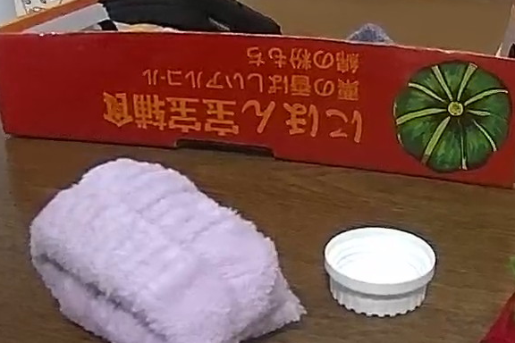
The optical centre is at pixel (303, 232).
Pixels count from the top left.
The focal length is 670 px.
Operator: where is the black pouch relative to the camera? answer as x, y, z in cm, using x right, y down, z forward.
Robot: (-6.5, -14.8, 37.1)
